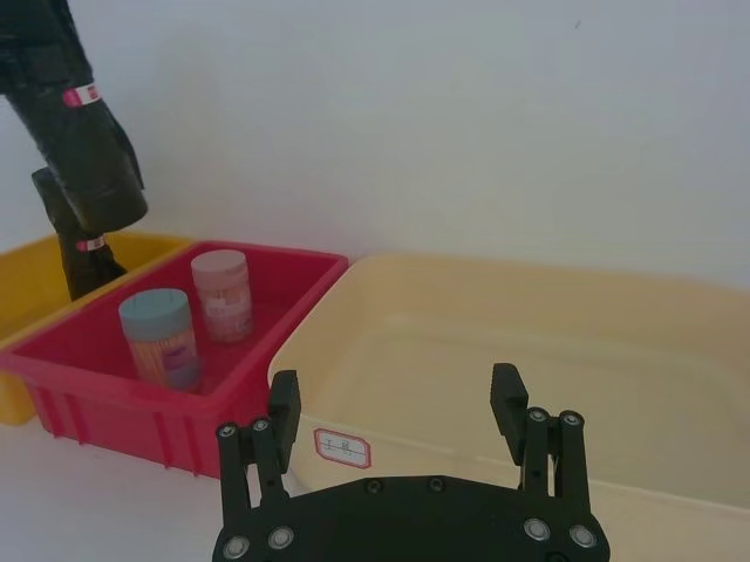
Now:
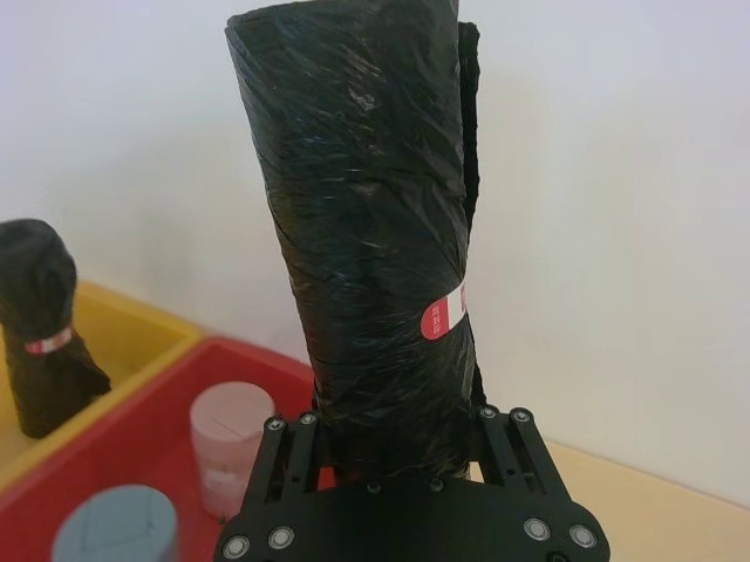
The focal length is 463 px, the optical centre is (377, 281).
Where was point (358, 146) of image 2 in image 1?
moved
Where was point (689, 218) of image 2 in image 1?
[467, 76]
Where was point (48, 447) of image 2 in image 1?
[103, 290]
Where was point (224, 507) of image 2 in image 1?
[222, 331]
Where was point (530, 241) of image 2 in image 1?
[386, 115]
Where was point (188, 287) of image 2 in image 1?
[179, 211]
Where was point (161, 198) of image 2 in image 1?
[151, 147]
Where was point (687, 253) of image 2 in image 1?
[473, 98]
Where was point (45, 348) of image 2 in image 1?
[89, 247]
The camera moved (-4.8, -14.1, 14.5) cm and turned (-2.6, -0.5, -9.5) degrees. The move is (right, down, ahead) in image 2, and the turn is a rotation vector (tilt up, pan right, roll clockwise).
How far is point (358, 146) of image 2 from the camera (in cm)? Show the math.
In image 1: it moved, so can't triangulate
Estimated depth ≈ 9.1 cm
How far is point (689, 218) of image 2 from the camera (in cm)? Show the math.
In image 1: (467, 76)
Lens distortion: small
With the camera's turn undone = (467, 76) rotated by (2.6, 0.5, 9.5) degrees = (508, 69)
Disparity in x = 508 - 689 = -181 px
Pixels from centre = 508 - 377 = 131 px
Depth = (focal length · move right - pixels from centre · move ahead) / disparity = (463 · (-4.8) - 131 · 14.5) / (-181) = (-2222.4 - 1899.5) / (-181) = -4121.9 / (-181) = 22.8 cm
